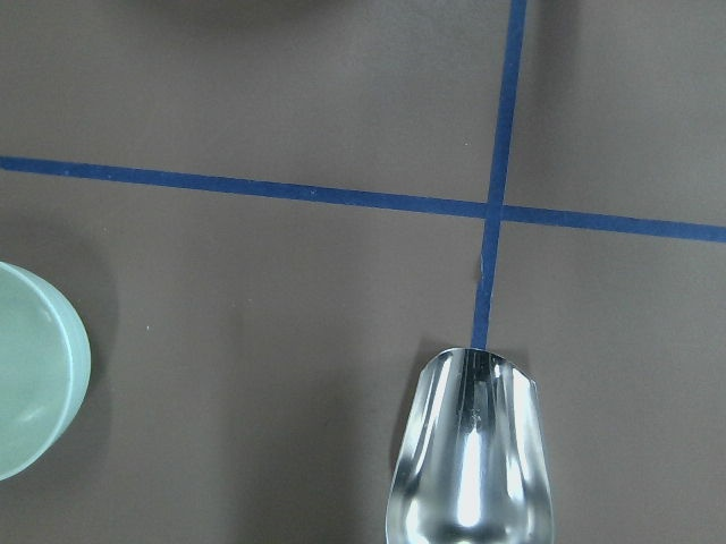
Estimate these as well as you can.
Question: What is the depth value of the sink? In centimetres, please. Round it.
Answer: sink not found

Question: Let me know the depth of point [432, 373]. In centimetres, please. Round it.
Answer: about 33 cm

Question: Estimate the distance from the camera to the polished metal scoop. In centimetres, please. Round it.
Answer: about 32 cm

Question: Using depth, how far is point [587, 325] from point [469, 326]? In centimetres, please. Round it.
Answer: about 7 cm

